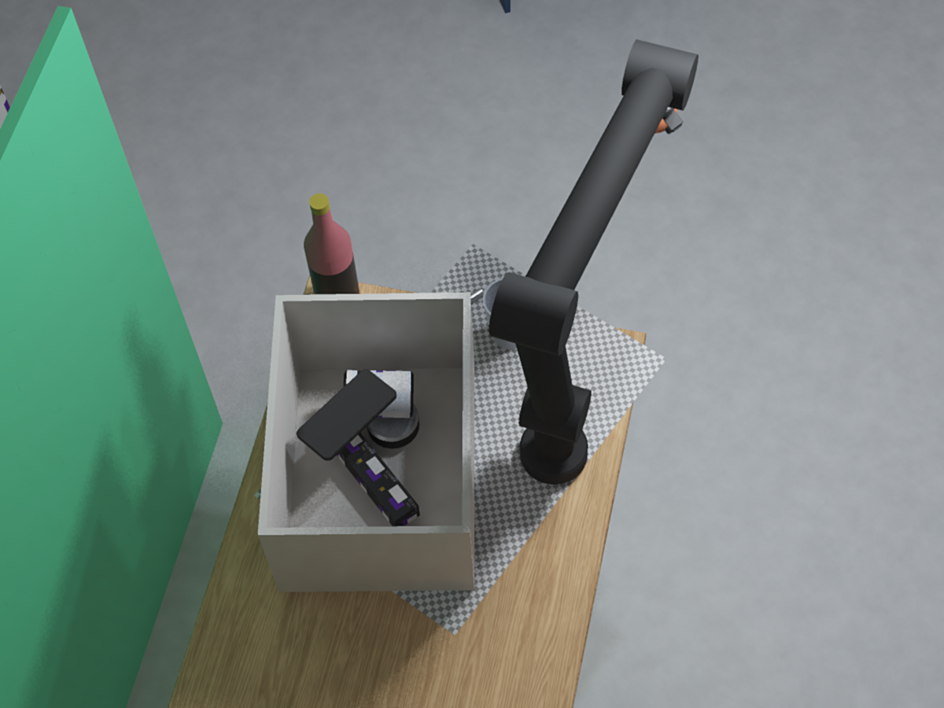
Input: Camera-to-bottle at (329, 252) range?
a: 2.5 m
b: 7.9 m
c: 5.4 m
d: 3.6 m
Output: a
